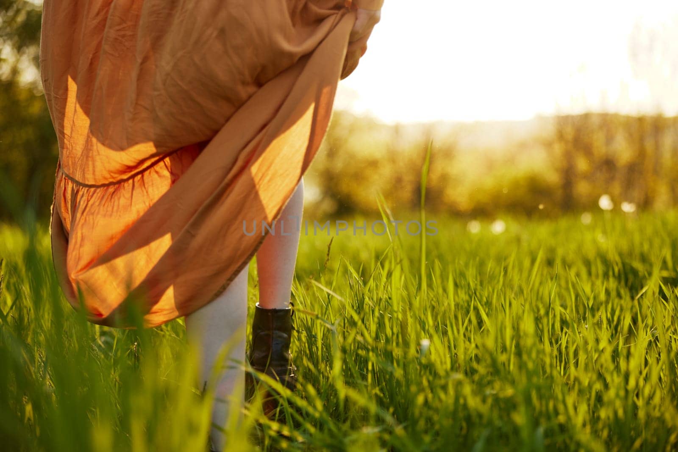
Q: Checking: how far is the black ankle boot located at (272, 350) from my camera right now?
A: That's 163.7 cm.
